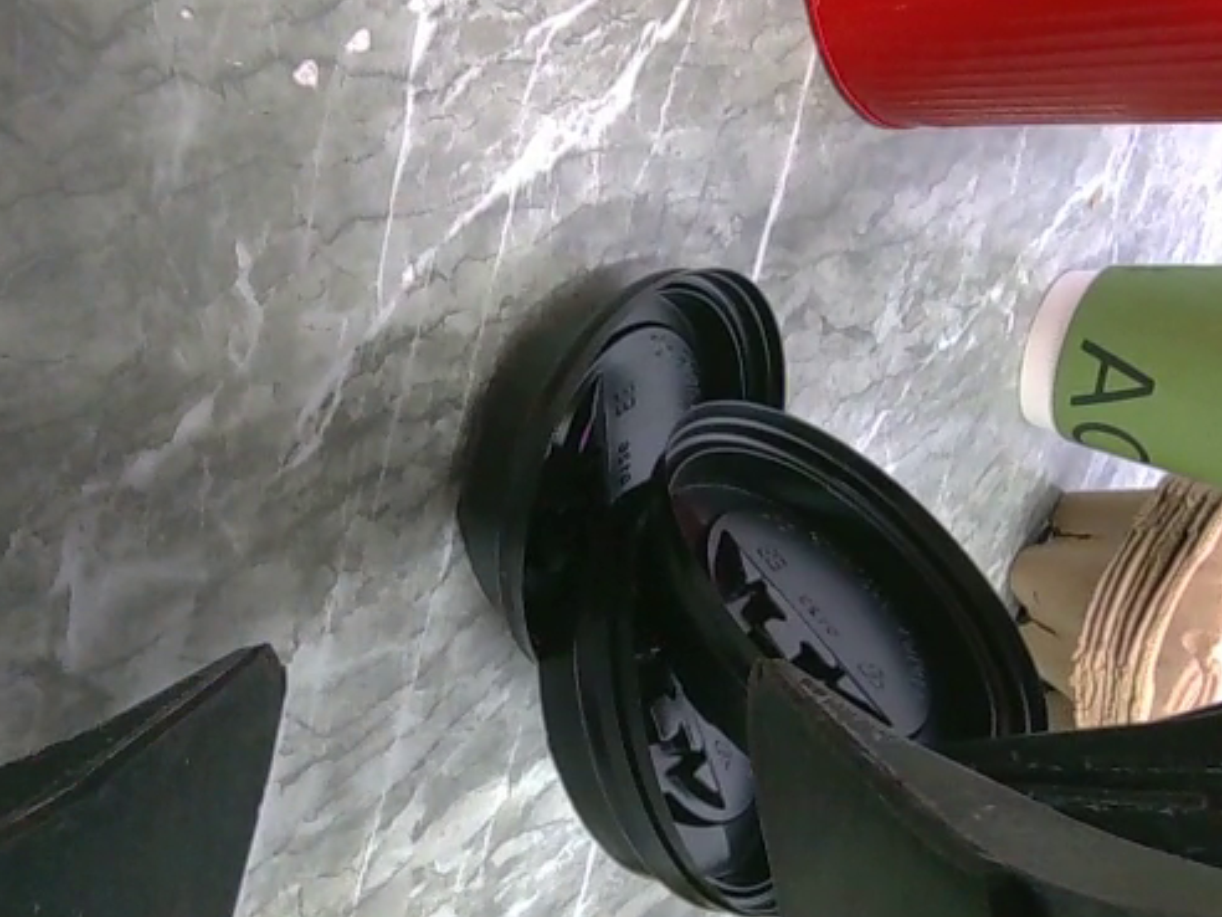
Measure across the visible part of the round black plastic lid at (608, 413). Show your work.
Real size ≈ 8.0 cm
Edges: (473, 560), (737, 274)
Size in pixels = √((737 − 473)² + (560 − 274)²) = 389 px
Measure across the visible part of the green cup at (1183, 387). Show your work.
Real size ≈ 7.0 cm
Edges: (1183, 269), (1183, 473)
Size in pixels = 473 − 269 = 204 px
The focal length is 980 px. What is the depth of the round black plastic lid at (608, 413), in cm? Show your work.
Depth = focal length × real size / size in pixels = 980 × 8.0 / 389 = 20.2 cm
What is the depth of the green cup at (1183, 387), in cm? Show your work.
Depth = focal length × real size / size in pixels = 980 × 7.0 / 204 = 33.6 cm
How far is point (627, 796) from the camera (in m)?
0.169
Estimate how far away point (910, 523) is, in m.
0.205
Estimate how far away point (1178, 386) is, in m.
0.319
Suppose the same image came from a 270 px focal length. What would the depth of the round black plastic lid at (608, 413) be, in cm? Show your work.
Depth = focal length × real size / size in pixels = 270 × 8.0 / 389 = 5.6 cm
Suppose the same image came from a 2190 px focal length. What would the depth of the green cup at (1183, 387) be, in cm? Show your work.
Depth = focal length × real size / size in pixels = 2190 × 7.0 / 204 = 75.1 cm
